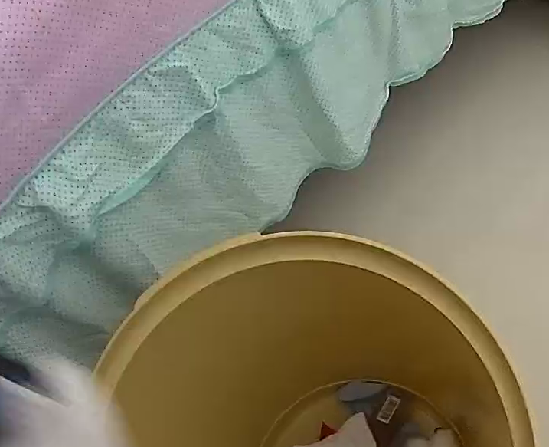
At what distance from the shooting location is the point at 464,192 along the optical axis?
0.575 m

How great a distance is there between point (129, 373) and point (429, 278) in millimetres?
205

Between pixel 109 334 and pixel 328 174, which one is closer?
pixel 109 334

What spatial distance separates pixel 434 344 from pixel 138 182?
0.249 m

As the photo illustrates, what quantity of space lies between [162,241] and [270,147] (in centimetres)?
13.1

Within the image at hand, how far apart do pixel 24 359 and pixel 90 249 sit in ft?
0.360

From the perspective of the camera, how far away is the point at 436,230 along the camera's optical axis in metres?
0.557

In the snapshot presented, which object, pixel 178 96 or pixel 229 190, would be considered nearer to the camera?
pixel 178 96

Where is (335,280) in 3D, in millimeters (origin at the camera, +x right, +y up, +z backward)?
(37, -35, -285)

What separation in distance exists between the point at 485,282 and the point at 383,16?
1.049ft

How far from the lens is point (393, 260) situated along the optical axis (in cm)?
25.4

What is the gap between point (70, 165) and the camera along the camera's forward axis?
0.314 metres

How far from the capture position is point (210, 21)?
1.108 feet

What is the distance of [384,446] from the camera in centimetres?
41.2

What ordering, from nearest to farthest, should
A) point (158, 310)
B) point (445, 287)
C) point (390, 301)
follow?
point (445, 287) < point (390, 301) < point (158, 310)

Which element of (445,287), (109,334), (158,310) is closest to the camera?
(445,287)

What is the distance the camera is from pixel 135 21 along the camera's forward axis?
0.297 m

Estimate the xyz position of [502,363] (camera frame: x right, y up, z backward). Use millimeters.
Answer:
(110, -66, -201)

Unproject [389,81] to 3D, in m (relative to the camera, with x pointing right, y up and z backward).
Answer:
(0.122, 0.169, -0.522)

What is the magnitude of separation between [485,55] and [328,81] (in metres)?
0.438

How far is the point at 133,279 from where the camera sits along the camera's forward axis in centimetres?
38.9

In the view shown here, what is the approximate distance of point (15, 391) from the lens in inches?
6.66

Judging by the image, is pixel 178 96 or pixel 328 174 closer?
pixel 178 96
